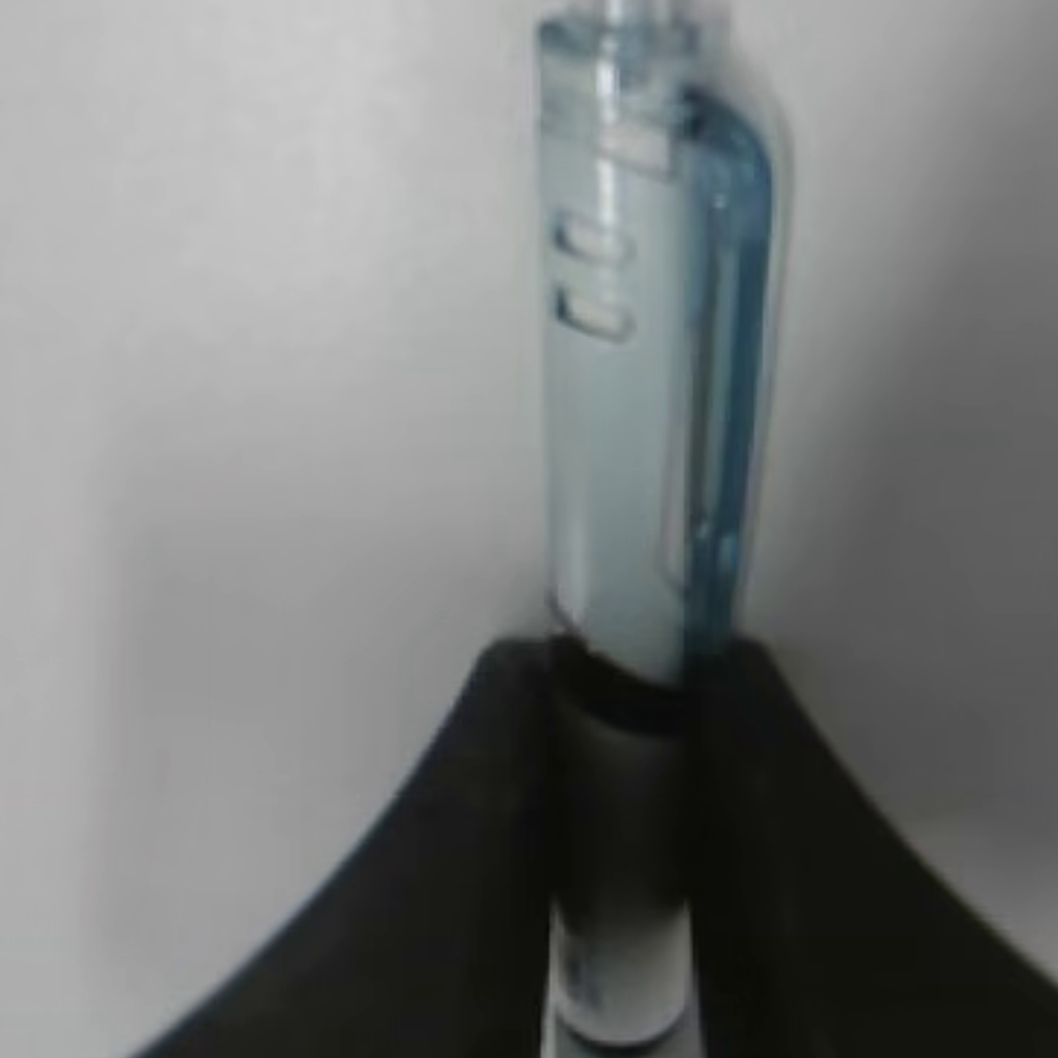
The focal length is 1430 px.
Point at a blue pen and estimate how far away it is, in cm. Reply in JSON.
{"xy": [653, 165], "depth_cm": 9.2}
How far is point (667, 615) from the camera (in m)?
0.107
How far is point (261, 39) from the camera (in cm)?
9.3
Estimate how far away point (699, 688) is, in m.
0.109
